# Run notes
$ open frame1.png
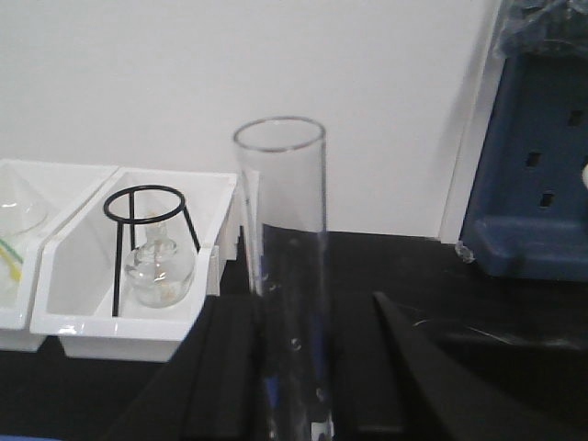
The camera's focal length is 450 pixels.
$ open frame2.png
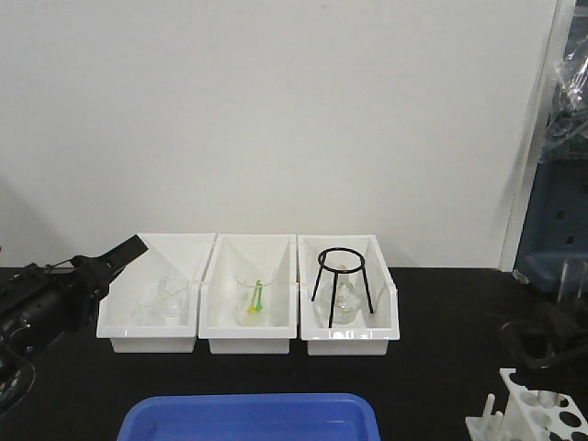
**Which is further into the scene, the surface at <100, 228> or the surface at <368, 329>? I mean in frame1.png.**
surface at <100, 228>

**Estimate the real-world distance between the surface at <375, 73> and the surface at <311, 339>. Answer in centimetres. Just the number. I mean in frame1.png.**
51.6

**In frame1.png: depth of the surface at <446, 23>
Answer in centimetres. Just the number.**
53.6

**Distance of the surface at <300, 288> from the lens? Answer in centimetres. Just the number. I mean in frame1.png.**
10.0

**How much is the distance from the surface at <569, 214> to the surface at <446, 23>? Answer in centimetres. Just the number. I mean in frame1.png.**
30.4

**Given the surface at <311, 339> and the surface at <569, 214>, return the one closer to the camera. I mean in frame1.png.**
surface at <311, 339>

